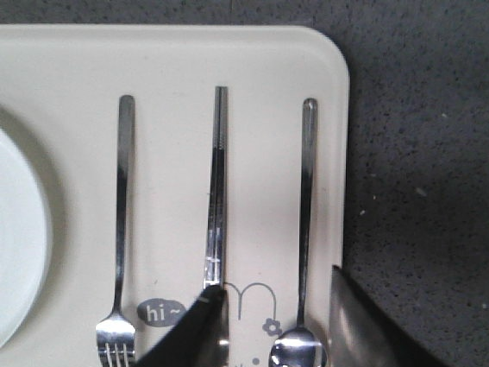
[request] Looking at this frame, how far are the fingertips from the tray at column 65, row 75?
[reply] 24.1 centimetres
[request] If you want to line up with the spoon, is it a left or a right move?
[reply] right
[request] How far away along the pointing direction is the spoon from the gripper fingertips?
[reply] 11.0 centimetres
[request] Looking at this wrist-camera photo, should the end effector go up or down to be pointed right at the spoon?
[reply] down
